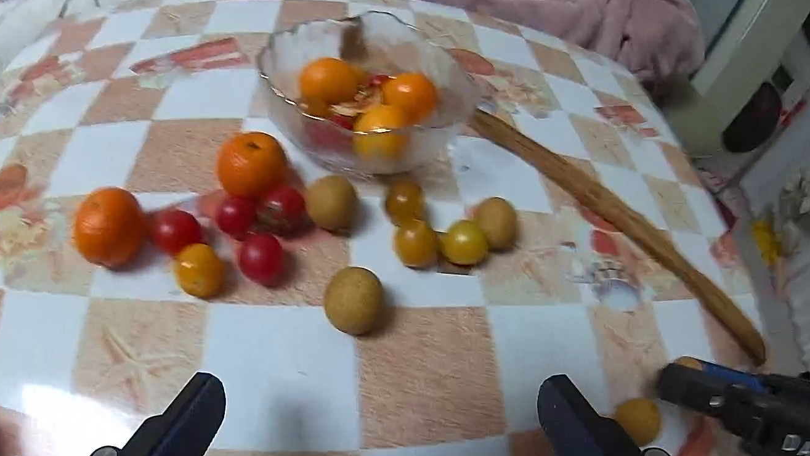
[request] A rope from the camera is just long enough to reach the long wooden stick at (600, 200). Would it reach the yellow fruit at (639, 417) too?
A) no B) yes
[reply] B)
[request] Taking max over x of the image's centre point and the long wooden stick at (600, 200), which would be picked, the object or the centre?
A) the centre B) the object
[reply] B)
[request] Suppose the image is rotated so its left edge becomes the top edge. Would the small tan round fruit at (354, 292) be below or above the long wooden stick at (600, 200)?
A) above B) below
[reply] A)
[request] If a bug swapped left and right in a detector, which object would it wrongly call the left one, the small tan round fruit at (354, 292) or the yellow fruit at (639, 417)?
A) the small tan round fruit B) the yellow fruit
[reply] B)
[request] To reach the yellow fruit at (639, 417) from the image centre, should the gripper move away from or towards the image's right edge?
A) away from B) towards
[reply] B)
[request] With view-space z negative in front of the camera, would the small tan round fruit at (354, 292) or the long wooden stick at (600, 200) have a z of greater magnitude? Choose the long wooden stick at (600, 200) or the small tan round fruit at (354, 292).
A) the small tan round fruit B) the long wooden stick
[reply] B)
